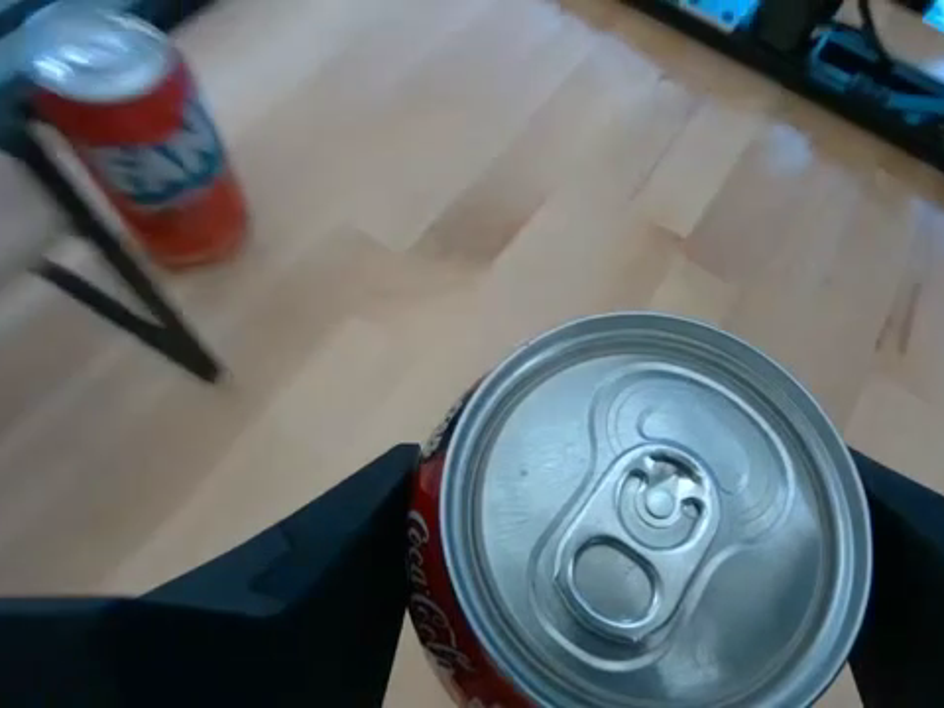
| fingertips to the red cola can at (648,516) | 0.031 metres |
